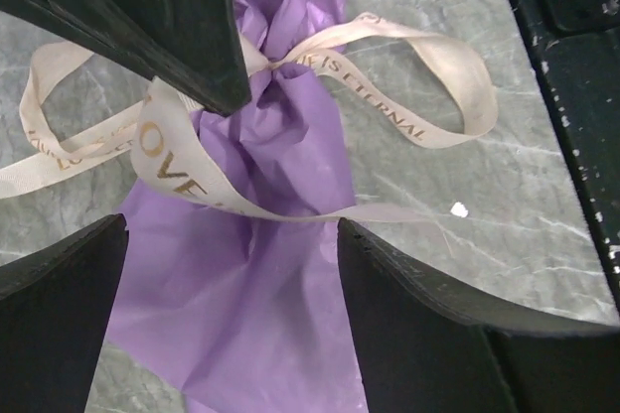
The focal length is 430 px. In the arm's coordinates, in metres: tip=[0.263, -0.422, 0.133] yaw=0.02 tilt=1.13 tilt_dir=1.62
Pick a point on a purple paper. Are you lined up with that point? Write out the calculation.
Purple paper: pixel (229, 318)
Spot straight below the gripper: (244, 244)
Gap right in the picture ~ -0.007 m
Gap up in the picture ~ -0.036 m
Picture right, in the arm's axes = (cos(yaw), sin(yaw)) = (cos(0.02), sin(0.02)) = (1.000, 0.020)
Picture up, in the arm's axes = (-sin(yaw), cos(yaw)) = (-0.020, 1.000)
Move = gap right * picture right + gap up * picture up = -0.007 * (1.000, 0.020) + (-0.036) * (-0.020, 1.000) = (-0.006, -0.036) m
Target = tip + move = (0.263, -0.422) + (-0.006, -0.036) = (0.257, -0.458) m
Distance to move = sqrt((-0.006)**2 + (-0.036)**2) = 0.036 m
Lined up (within 0.02 m)? 0.036 >= 0.02, so no
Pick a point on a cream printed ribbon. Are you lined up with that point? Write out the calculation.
Cream printed ribbon: pixel (150, 129)
Spot straight below the gripper: (244, 244)
Gap right in the picture ~ -0.019 m
Gap up in the picture ~ 0.022 m
Picture right, in the arm's axes = (cos(yaw), sin(yaw)) = (cos(0.02), sin(0.02)) = (1.000, 0.020)
Picture up, in the arm's axes = (-sin(yaw), cos(yaw)) = (-0.020, 1.000)
Move = gap right * picture right + gap up * picture up = -0.019 * (1.000, 0.020) + 0.022 * (-0.020, 1.000) = (-0.019, 0.022) m
Target = tip + move = (0.263, -0.422) + (-0.019, 0.022) = (0.244, -0.400) m
Distance to move = sqrt((-0.019)**2 + 0.022**2) = 0.029 m
Lined up (within 0.02 m)? 0.029 >= 0.02, so no
